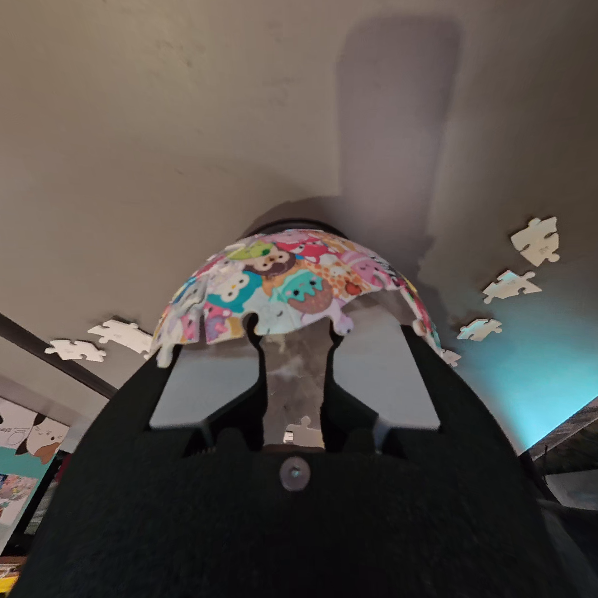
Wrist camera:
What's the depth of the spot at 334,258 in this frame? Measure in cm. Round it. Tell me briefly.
The depth of the spot at 334,258 is 8 cm.

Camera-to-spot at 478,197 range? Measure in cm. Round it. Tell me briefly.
The depth of the spot at 478,197 is 15 cm.

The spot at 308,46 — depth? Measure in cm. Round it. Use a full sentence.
The camera is separated from the spot at 308,46 by 10 cm.

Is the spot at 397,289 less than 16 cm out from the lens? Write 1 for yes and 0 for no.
1

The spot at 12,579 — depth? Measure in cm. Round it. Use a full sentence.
From where the picture was taken, the spot at 12,579 is about 163 cm away.

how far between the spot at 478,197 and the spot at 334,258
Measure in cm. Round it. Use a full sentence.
The estimated distance from the spot at 334,258 to the spot at 478,197 is 12 cm.

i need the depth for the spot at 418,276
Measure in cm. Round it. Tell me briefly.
The scene depth at the spot at 418,276 is 18 cm.

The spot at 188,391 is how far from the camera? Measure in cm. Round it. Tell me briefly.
The depth of the spot at 188,391 is 7 cm.

